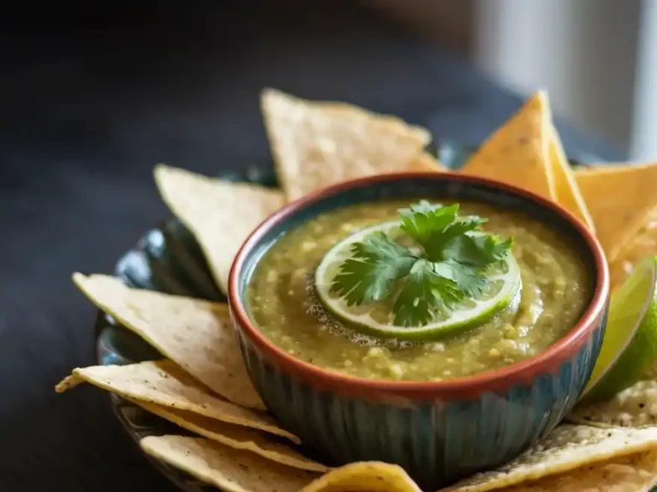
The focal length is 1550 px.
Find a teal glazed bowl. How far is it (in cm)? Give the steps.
Pixel: (422, 407)
Edge pixels: (244, 353), (595, 358)
Span in pixels = sqrt((595 - 244)^2 + (358 - 353)^2) = 351 px
Actual span ≈ 9.4 cm
Depth = focal length * actual span / span in pixels = 1550 * 9.4 / 351 = 41.5 cm
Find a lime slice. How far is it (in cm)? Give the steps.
Pixel: (383, 311)
Edge pixels: (314, 287), (515, 299)
Span in pixels = sqrt((515 - 314)^2 + (299 - 287)^2) = 201 px
Actual span ≈ 5.6 cm
Depth = focal length * actual span / span in pixels = 1550 * 5.6 / 201 = 43.2 cm
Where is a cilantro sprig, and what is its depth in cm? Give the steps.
Pixel: (423, 264)
Edge pixels: (333, 290), (510, 239)
Span in pixels = sqrt((510 - 333)^2 + (290 - 239)^2) = 184 px
Actual span ≈ 5.2 cm
Depth = focal length * actual span / span in pixels = 1550 * 5.2 / 184 = 43.8 cm
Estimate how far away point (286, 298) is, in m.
0.447
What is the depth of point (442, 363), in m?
0.417
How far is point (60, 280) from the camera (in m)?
0.565
